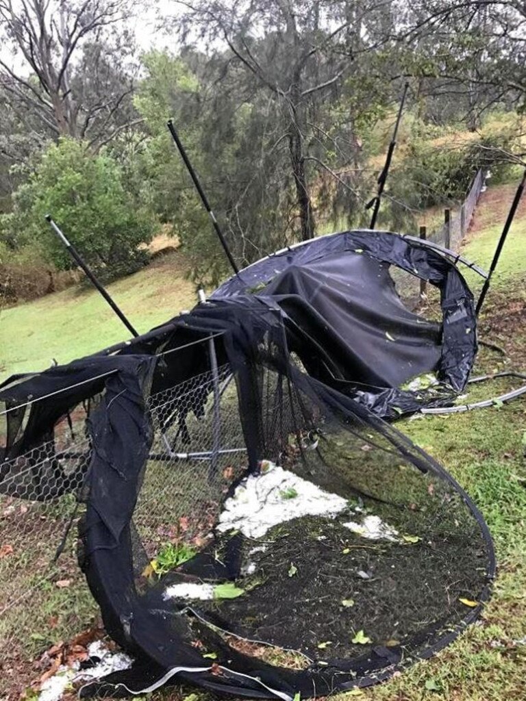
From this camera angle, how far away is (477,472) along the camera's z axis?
3.80 m

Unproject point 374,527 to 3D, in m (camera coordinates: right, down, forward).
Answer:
(0.59, 0.94, 3.24)

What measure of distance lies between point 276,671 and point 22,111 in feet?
103

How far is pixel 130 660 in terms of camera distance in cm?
250

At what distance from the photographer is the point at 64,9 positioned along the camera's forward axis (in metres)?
23.3

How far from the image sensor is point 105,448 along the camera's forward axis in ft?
8.07

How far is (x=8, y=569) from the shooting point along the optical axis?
3486 millimetres

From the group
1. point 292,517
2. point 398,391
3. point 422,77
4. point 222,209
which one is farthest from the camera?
point 222,209

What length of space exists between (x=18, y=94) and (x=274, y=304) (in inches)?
1014

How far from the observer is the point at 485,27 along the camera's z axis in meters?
6.25

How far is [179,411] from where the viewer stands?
3576mm

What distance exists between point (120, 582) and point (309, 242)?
13.5 feet

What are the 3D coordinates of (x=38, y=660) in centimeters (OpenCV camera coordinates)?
(-100, 138, 270)

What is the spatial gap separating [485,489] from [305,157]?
21.4 feet

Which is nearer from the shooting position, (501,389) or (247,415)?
(247,415)

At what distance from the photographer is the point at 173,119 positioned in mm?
9977

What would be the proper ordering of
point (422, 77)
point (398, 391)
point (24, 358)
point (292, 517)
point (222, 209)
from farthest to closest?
point (24, 358) > point (222, 209) > point (422, 77) > point (398, 391) > point (292, 517)

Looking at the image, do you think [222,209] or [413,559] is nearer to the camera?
[413,559]

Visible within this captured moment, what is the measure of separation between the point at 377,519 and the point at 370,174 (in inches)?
282

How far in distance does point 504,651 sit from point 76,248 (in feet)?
59.3

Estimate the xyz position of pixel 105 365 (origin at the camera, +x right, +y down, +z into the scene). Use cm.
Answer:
(-70, 6, 268)

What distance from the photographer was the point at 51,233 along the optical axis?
1917 centimetres

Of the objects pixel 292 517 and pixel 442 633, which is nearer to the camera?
pixel 442 633
